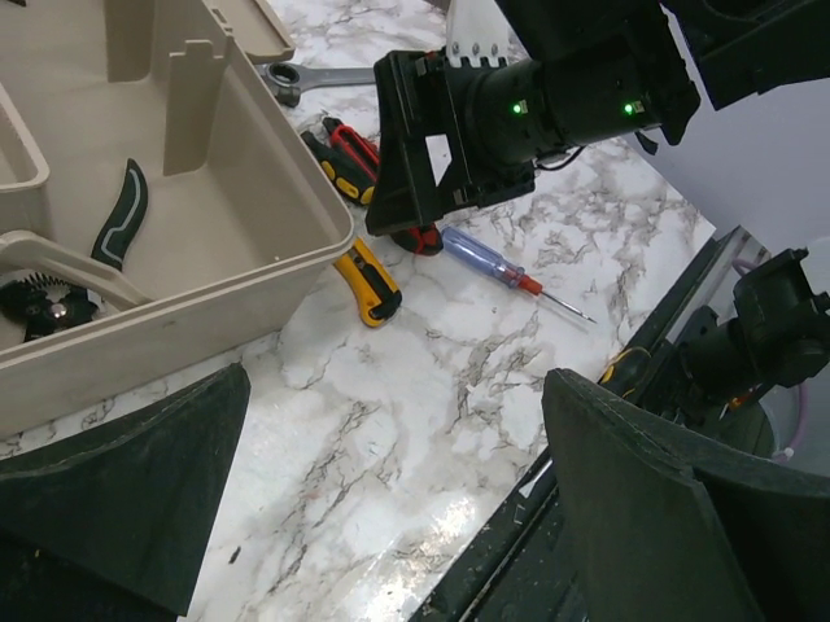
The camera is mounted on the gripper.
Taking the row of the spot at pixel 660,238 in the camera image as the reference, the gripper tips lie below it.
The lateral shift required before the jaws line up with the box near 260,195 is 98 mm to the left.
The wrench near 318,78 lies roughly 439 mm from the fingertips.
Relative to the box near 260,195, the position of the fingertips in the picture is lower.
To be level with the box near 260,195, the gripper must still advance 196 mm.
